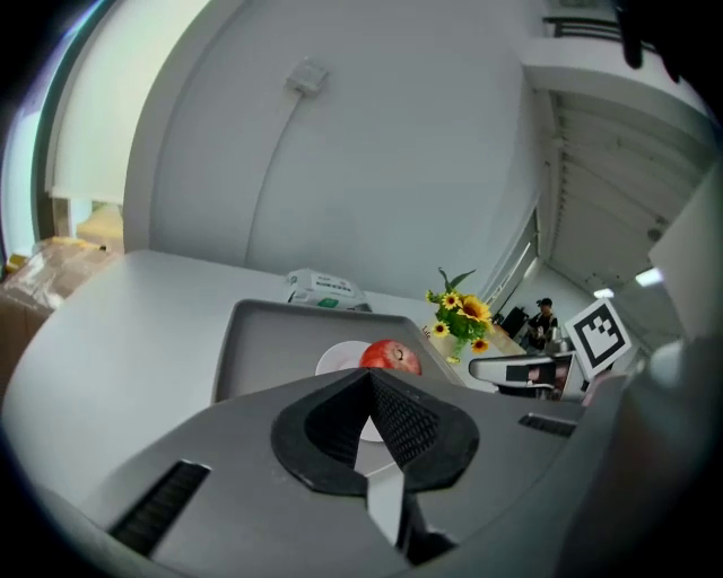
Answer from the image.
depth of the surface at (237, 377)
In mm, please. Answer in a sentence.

The z-distance from the camera to the surface at (237, 377) is 155 millimetres.

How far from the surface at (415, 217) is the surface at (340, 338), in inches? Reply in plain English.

Straight-line distance, the surface at (340, 338) to the surface at (415, 217): 22.0 inches.

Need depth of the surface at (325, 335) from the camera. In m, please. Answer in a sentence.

The camera sees the surface at (325, 335) at a depth of 0.281 metres.

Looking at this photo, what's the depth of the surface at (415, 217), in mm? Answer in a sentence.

The depth of the surface at (415, 217) is 632 millimetres.

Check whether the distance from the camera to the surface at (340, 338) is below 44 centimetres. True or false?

True.

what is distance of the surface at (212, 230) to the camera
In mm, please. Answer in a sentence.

In this image, the depth of the surface at (212, 230) is roughly 345 millimetres.

